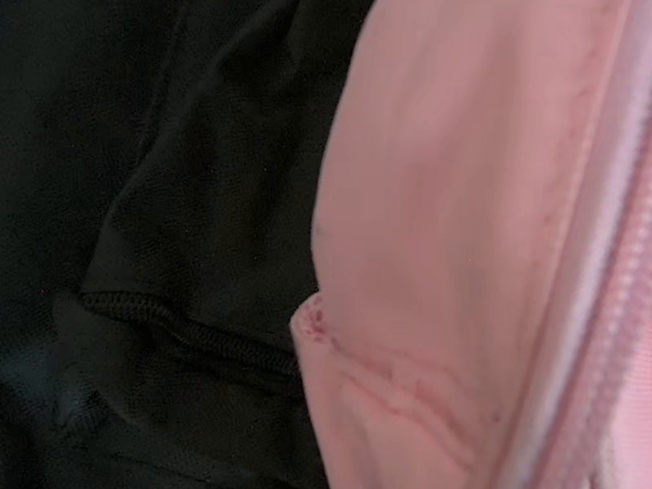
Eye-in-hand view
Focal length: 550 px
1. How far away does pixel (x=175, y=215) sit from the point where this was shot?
Maybe 178 mm.
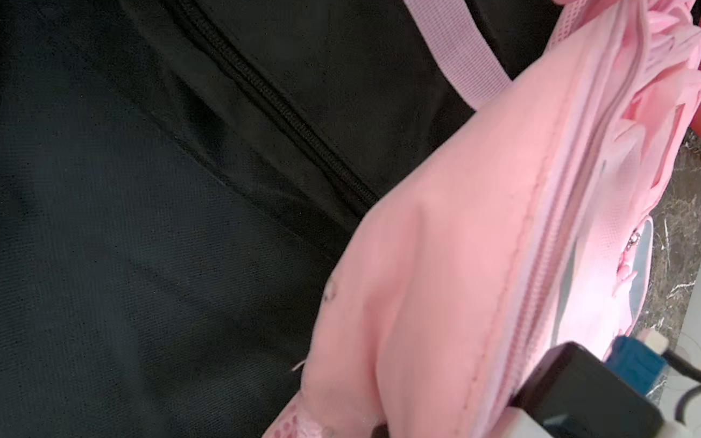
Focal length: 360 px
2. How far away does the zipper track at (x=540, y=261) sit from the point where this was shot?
Maybe 72 mm.
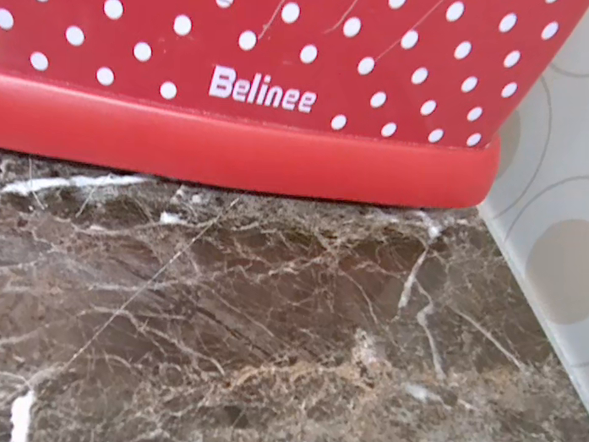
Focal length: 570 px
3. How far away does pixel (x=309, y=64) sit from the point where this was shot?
Maybe 231 mm.
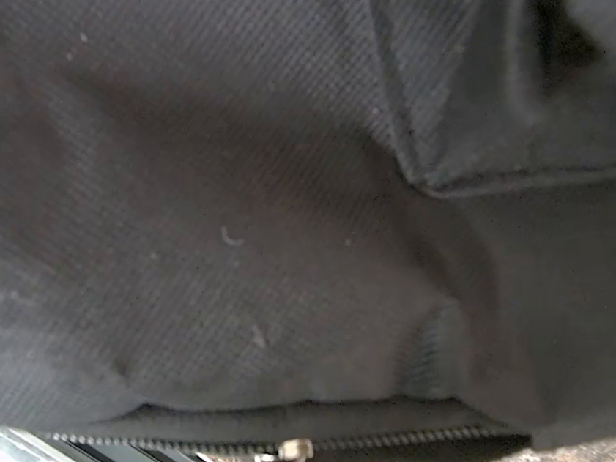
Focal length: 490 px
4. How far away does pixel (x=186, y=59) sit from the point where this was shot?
Maybe 75 mm.
